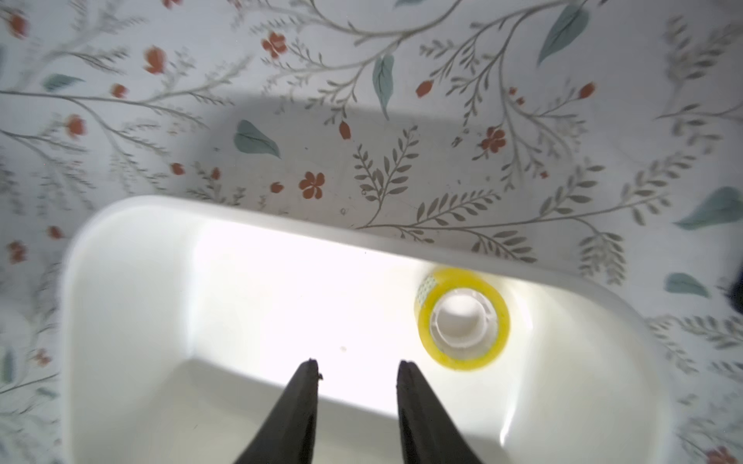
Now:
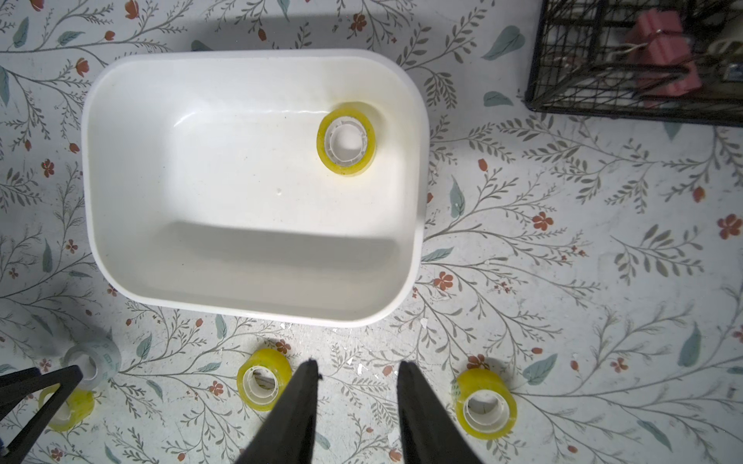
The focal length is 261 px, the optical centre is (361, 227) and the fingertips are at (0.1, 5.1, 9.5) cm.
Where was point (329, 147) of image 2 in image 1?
[434, 320]
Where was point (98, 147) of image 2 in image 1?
[86, 301]
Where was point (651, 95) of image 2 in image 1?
out of view
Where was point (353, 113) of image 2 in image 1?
[482, 287]
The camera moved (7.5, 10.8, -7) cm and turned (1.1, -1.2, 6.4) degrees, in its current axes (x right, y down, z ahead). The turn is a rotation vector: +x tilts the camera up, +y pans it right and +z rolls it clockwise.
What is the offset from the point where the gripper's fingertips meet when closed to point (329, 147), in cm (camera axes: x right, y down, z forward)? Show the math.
In image 1: (434, 320)
Lens distortion: small
With the camera's turn undone = (434, 320) rotated by (-1.1, 1.2, -6.4) degrees = (451, 317)
Disparity in y = 317 - 147 = 170 px
Pixels from centre = 317 - 227 = 90 px
Depth = (focal length * move down - pixels from centre * move ahead) / disparity = (261 * 10.8 - 90 * (-7)) / 170 = (2818.8 - (-630)) / 170 = 3448.8 / 170 = 20.3 cm
Right of the camera ≈ -2.5 cm
Down from the camera ≈ -5.8 cm
From the fingertips = (right, down, depth) - fingertips = (-2.5, -5.8, 20.3) - (0.1, 5.1, 9.5) = (-2.6, -10.9, 10.8) cm
Is that point where the fingertips would close? no
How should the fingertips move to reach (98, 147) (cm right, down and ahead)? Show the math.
In image 1: (86, 301)
Lens distortion: small
With the camera's turn undone = (86, 301) rotated by (-1.1, 1.2, -6.4) degrees = (106, 334)
Disparity in y = 334 - 147 = 187 px
Pixels from centre = 334 - 227 = 107 px
Depth = (focal length * move down - pixels from centre * move ahead) / disparity = (261 * 10.8 - 107 * (-7)) / 187 = (2818.8 - (-749)) / 187 = 3567.8 / 187 = 19.1 cm
Right of the camera ≈ -19.4 cm
Down from the camera ≈ -5.5 cm
From the fingertips = (right, down, depth) - fingertips = (-19.4, -5.5, 19.1) - (0.1, 5.1, 9.5) = (-19.5, -10.6, 9.6) cm
Is that point where the fingertips would close? no
